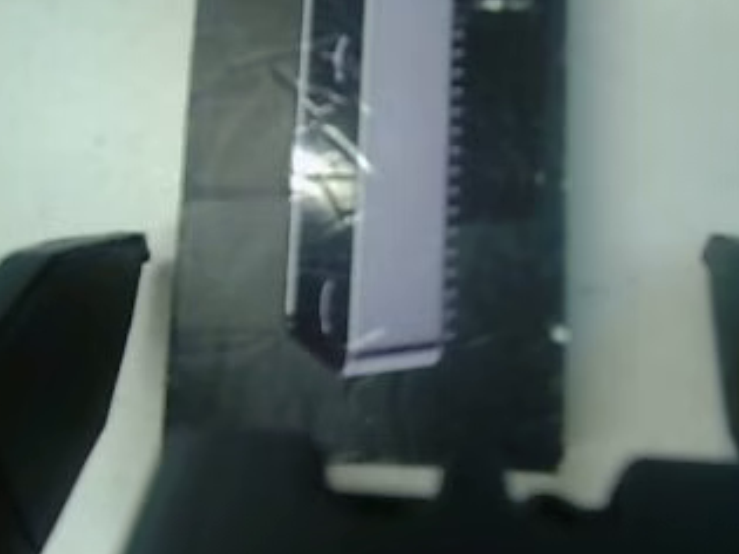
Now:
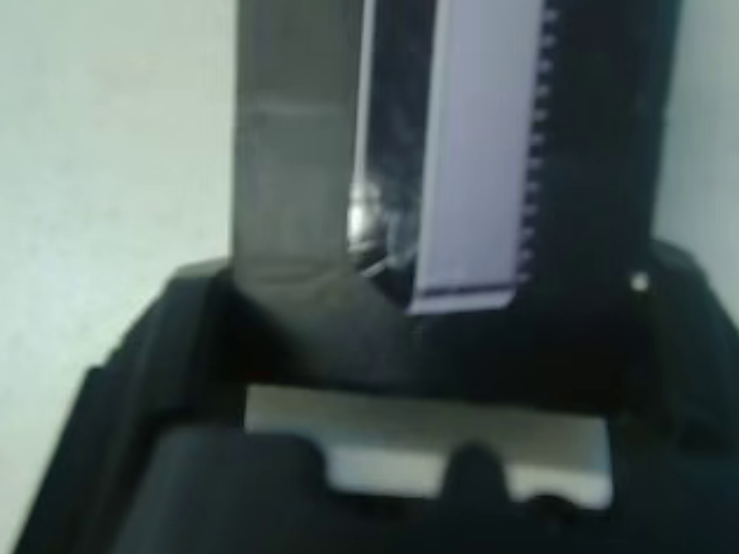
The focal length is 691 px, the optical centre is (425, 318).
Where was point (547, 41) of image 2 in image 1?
moved
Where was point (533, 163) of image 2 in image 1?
moved
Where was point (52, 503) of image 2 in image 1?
on the gripper
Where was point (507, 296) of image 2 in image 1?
moved
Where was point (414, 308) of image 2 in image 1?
moved
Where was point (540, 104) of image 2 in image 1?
moved
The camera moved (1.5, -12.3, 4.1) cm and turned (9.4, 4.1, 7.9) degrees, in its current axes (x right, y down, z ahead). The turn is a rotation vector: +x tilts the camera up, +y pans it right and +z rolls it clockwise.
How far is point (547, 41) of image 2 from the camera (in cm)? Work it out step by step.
In image 1: it moved, so can't triangulate
Depth by eye ≈ 9.3 cm
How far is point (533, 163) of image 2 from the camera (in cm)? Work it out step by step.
In image 1: it moved, so can't triangulate
Depth by eye ≈ 9.5 cm
